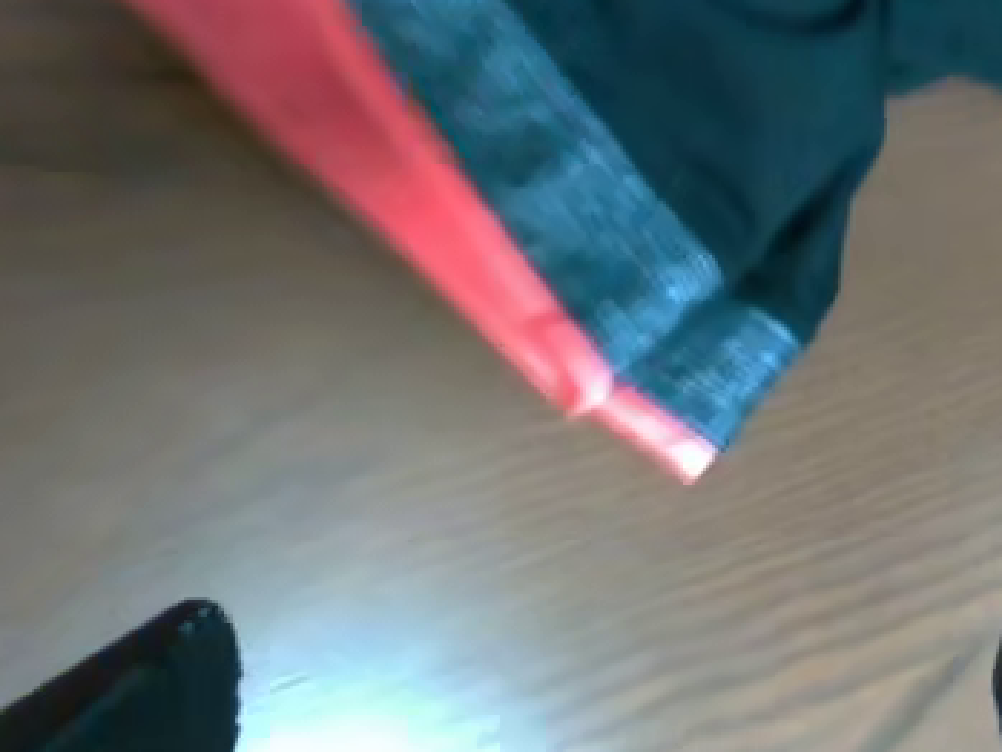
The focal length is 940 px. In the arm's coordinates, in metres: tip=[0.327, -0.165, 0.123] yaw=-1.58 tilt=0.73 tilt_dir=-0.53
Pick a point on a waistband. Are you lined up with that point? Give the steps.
Waistband: pixel (446, 113)
Going straight down, the gripper lands at: (358, 542)
Error right in the picture ≈ 0.015 m
Error up in the picture ≈ 0.103 m
Picture right, in the arm's axes = (cos(yaw), sin(yaw)) = (cos(-1.58), sin(-1.58)) = (-0.009, -1.000)
Picture up, in the arm's axes = (-sin(yaw), cos(yaw)) = (1.000, -0.009)
Move = error right × picture right + error up × picture up = 0.015 × (-0.009, -1.000) + 0.103 × (1.000, -0.009) = (0.103, -0.016) m
Target = tip + move = (0.327, -0.165) + (0.103, -0.016) = (0.430, -0.181) m
Length of the move = √(0.103² + (-0.016)²) = 0.104 m
Lined up (within 0.02 m)? 0.104 ≥ 0.02, so no
